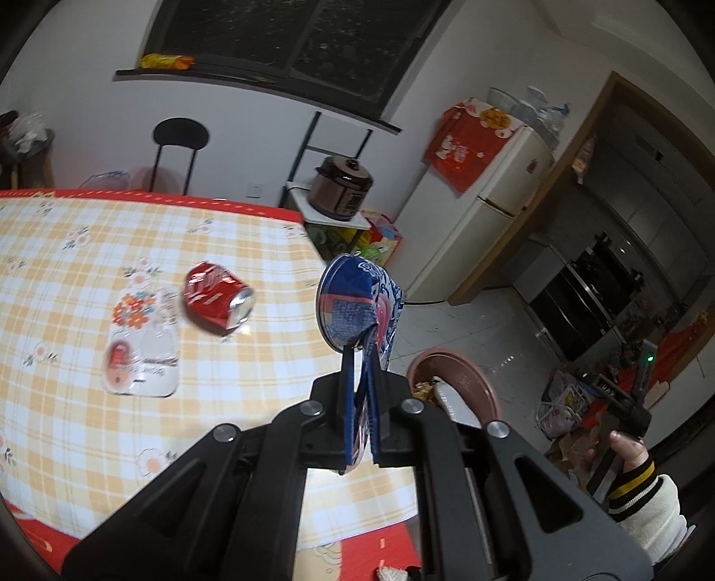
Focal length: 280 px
Checking: how far is point (483, 219) from my camera right now, in metres? Roughly is fine. Tell me briefly. -> Looking through the camera, point (483, 219) is about 1.4 m away.
Give the range difference of point (495, 340) relative to point (407, 93). In metres, please. Roughly is fine. Tell me briefly. -> The difference in camera distance, point (495, 340) minus point (407, 93), is 0.8 m.
point (425, 178) further than 3 m from cam
Return a boolean. -> false
Distance from camera: which is greater, point (438, 140) or point (556, 275)? Tell me briefly. -> Comparing point (556, 275) and point (438, 140), the more distant object is point (556, 275).
So is point (560, 453) further from the camera than 0.73 m, would you say? Return a boolean. -> true
How far does point (407, 93) sit from point (495, 340), in metres? Roughly is fine. Tell me briefly. -> The distance from point (495, 340) to point (407, 93) is 2.0 m.
Please estimate how far point (438, 140) lies from point (483, 219). In metres, please. Roughly is fine. Tell me briefly. -> The distance of point (438, 140) from point (483, 219) is about 0.6 m.
